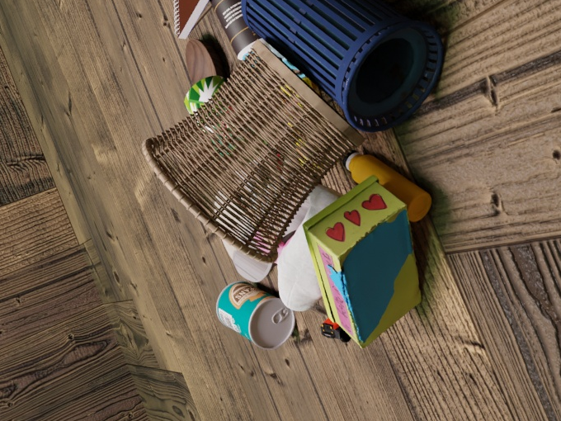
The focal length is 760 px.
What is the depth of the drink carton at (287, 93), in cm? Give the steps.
Edges: (313, 87), (329, 167)
True span ≈ 12.2 cm
Apparent span = √((329 - 313)² + (167 - 87)²) = 82 px
Depth = focal length × true span / apparent span = 760 × 12.2 / 82 = 113.1 cm
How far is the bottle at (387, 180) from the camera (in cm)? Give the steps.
Edges: (348, 156), (428, 213)
True span ≈ 13.1 cm
Apparent span = √((428 - 348)² + (213 - 156)²) = 98 px
Depth = focal length × true span / apparent span = 760 × 13.1 / 98 = 101.6 cm
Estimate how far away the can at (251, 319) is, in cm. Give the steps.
Edges: (220, 292), (291, 335)
True span ≈ 16.4 cm
Apparent span = √((291 - 220)² + (335 - 292)²) = 83 px
Depth = focal length × true span / apparent span = 760 × 16.4 / 83 = 150.2 cm
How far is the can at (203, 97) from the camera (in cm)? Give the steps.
Edges: (209, 76), (221, 155)
True span ≈ 13.2 cm
Apparent span = √((221 - 209)² + (155 - 76)²) = 80 px
Depth = focal length × true span / apparent span = 760 × 13.2 / 80 = 125.4 cm
